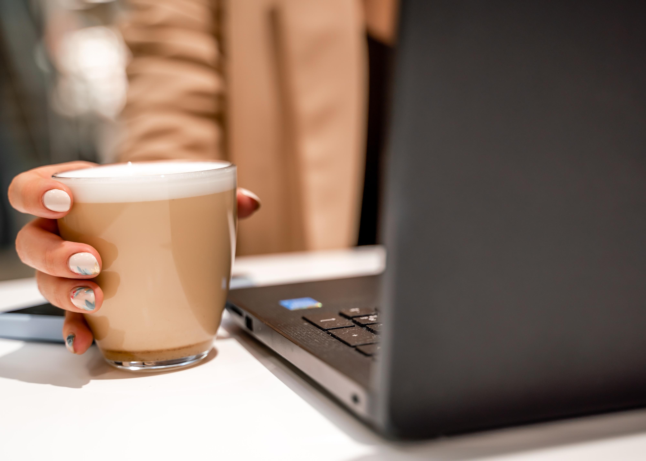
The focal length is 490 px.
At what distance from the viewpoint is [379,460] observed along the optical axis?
0.20 metres

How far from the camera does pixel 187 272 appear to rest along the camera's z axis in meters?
0.30

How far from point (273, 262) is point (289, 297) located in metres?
0.31

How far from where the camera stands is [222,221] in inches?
12.6

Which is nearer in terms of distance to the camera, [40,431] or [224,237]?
[40,431]

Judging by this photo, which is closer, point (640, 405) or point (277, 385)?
point (640, 405)

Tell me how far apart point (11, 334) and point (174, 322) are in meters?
0.18

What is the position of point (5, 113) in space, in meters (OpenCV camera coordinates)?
(-1.49, -0.55, 2.32)

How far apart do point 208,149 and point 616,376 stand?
871 mm

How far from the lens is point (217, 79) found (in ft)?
3.20

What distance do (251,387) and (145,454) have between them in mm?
80

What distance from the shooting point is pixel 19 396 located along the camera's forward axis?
0.94 feet

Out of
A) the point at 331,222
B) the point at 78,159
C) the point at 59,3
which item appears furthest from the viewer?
the point at 78,159

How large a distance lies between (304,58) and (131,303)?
75 cm

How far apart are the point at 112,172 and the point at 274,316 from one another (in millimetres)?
158

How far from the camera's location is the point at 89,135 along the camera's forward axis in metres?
2.54

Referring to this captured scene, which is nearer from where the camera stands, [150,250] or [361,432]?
[361,432]

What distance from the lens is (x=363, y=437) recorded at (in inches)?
8.7

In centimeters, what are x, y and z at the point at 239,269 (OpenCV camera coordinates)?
(-11, 5, 67)

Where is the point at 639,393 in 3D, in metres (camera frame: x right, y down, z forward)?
(0.14, 0.07, 0.22)

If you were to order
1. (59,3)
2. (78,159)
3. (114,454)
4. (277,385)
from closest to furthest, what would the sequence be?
(114,454)
(277,385)
(59,3)
(78,159)

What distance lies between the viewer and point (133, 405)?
0.87 ft

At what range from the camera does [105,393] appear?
11.2 inches
